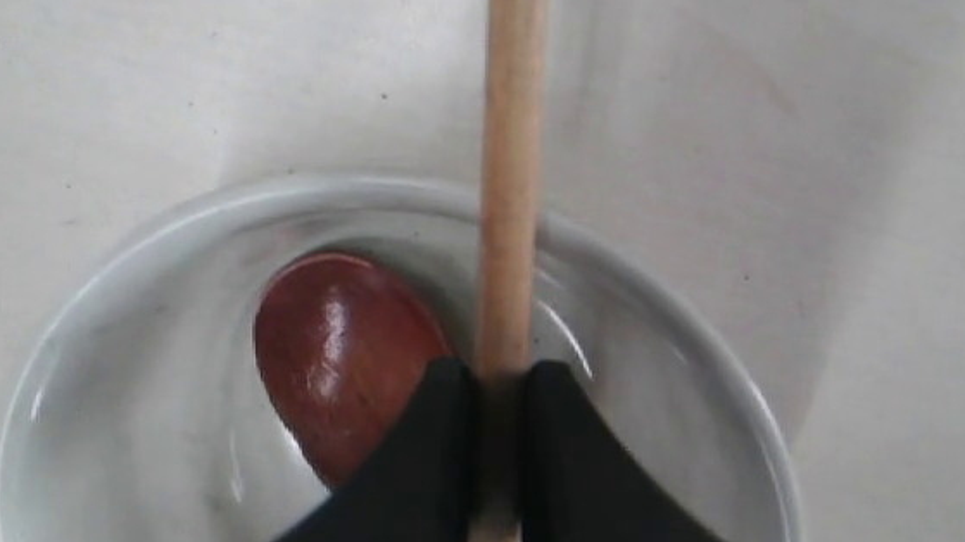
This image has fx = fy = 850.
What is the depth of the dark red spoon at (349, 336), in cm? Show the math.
Physical size ~ 3.6 cm
Edges: (277, 414), (403, 278)
Size in the image = sqrt((403 - 277)**2 + (414 - 278)**2) = 185 px
Distance = focal length * physical size / size in the image = 850 * 3.6 / 185 = 16.5 cm
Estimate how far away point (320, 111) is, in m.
0.17
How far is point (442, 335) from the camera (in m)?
0.16
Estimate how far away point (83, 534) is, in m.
0.15
